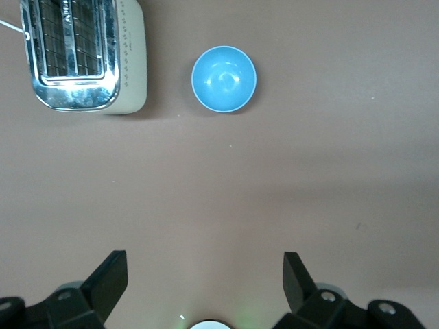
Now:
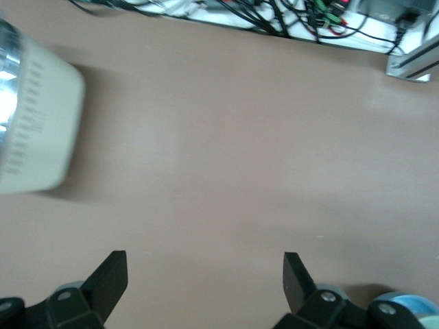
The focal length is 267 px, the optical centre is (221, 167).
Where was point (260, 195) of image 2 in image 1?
[316, 75]
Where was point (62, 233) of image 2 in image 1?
[159, 146]
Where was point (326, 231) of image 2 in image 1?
[378, 92]
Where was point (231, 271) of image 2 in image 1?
[304, 144]
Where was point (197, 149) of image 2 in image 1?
[254, 47]
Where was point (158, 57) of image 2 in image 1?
out of view
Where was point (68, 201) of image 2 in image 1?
[157, 118]
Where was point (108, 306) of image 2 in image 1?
on the gripper
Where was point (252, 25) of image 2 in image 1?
out of view
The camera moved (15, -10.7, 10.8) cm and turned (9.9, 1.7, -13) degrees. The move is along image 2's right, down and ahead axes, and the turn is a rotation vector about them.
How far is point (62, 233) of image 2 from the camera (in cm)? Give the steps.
In image 1: (159, 146)
Lens distortion: small
Without the rotation = (159, 146) rotated by (-9.9, -1.7, 13) degrees = (152, 177)
Parallax in x = 152 - 62 = 90 px
Pixels from centre = 152 - 221 = -69 px
Depth = (focal length × move right - pixels from centre × move ahead) / parallax = (267 × 15 - (-69) × 10.8) / 90 = (4005 - (-745.2)) / 90 = 4750.2 / 90 = 52.8 cm
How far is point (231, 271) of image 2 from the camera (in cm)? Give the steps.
In image 1: (304, 144)
Lens distortion: small
Without the rotation = (304, 144) rotated by (-9.9, -1.7, 13) degrees = (294, 208)
Parallax in x = 294 - 231 = 63 px
Pixels from centre = 294 - 221 = 73 px
Depth = (focal length × move right - pixels from centre × move ahead) / parallax = (267 × 15 - 73 × 10.8) / 63 = (4005 - 788.4) / 63 = 3216.6 / 63 = 51.1 cm
